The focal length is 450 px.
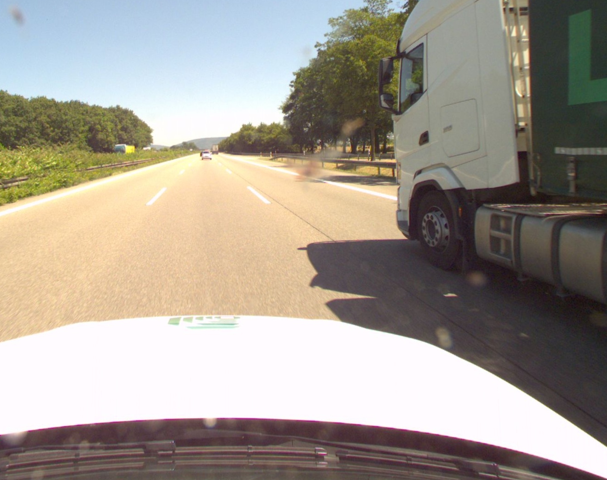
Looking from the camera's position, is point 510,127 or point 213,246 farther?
point 213,246

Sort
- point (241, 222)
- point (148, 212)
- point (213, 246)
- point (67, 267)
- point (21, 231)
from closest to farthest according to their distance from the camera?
1. point (67, 267)
2. point (213, 246)
3. point (21, 231)
4. point (241, 222)
5. point (148, 212)

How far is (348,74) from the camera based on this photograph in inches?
1504

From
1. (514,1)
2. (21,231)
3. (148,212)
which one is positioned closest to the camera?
(514,1)

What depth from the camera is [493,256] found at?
5.22 metres

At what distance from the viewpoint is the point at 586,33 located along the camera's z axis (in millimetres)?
4048

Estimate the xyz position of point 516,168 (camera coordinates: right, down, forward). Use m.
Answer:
(1.90, -0.69, 4.68)

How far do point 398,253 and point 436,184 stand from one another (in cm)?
127

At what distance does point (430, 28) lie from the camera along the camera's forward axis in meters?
5.91

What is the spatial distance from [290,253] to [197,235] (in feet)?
6.68

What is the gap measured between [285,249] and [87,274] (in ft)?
9.71

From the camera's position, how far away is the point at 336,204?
42.1ft

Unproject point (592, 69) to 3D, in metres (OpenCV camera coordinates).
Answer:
(2.04, -1.26, 3.66)

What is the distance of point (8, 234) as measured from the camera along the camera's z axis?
296 inches

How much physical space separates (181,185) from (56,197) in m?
5.94

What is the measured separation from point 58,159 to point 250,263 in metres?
16.5

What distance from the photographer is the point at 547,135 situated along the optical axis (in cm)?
423

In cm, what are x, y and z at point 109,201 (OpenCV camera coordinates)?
(-613, -108, 1322)

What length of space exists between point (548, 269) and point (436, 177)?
1.94 meters

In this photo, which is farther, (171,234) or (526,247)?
(171,234)

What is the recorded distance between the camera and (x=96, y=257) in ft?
20.4

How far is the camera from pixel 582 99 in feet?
13.5

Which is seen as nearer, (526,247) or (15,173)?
(526,247)
